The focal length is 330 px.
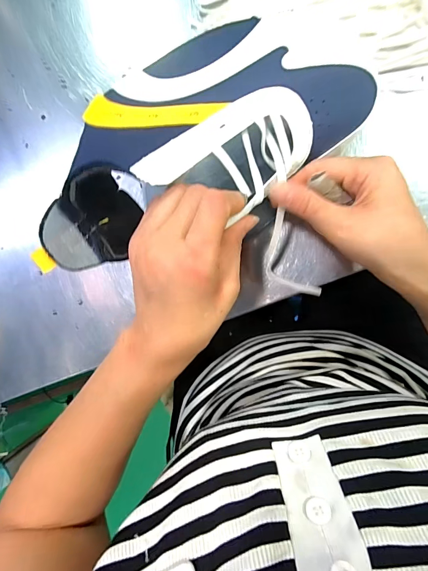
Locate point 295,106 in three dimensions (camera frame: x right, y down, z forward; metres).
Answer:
(0.054, -0.119, 0.222)

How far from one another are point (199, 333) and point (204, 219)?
2.94 inches

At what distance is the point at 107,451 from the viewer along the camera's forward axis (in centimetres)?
25.2

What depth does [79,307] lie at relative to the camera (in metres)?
0.38

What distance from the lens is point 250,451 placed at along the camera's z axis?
187 millimetres

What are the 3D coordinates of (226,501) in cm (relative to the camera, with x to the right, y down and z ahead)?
(0.7, 10.9, 16.9)

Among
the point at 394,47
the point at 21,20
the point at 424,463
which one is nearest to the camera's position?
the point at 424,463

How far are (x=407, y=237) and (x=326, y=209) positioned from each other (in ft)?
0.18

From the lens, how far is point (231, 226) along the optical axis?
9.20 inches

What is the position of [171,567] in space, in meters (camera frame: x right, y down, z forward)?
(-0.020, 0.133, 0.157)

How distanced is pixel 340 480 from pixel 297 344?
22.7cm

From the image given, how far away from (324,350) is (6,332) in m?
0.37

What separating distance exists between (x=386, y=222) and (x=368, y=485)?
0.495ft

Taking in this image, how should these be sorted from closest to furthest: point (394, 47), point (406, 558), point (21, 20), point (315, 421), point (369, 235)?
point (406, 558), point (315, 421), point (369, 235), point (394, 47), point (21, 20)

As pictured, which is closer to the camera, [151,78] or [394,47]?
[151,78]

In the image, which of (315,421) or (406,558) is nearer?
(406,558)

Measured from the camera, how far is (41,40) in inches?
14.26

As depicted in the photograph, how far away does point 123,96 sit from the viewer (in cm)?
22.5

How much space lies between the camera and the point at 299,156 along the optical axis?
24.0 centimetres

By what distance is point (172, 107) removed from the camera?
209 mm

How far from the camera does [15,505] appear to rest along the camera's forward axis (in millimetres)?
245

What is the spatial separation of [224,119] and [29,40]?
0.30m

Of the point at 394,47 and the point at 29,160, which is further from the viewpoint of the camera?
the point at 29,160
